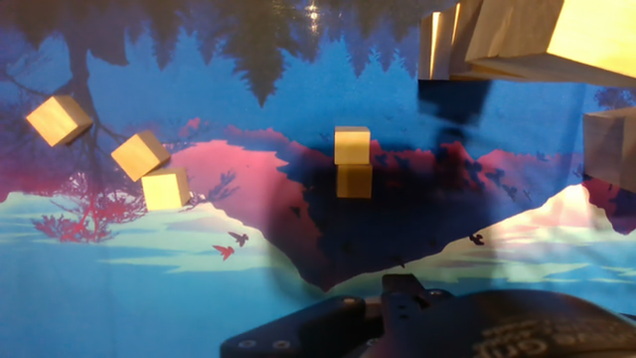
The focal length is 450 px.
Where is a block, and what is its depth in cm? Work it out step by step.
Location: (58, 118)
Endpoints: (41, 135), (78, 105)
Apparent span = √((78 − 41)² + (135 − 105)²) = 48 px
Physical span ≈ 3.9 cm
Distance = focal length × physical span / apparent span = 450 × 3.9 / 48 = 36.6 cm
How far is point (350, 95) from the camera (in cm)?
40.1
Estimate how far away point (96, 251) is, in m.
0.430
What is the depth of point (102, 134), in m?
0.404
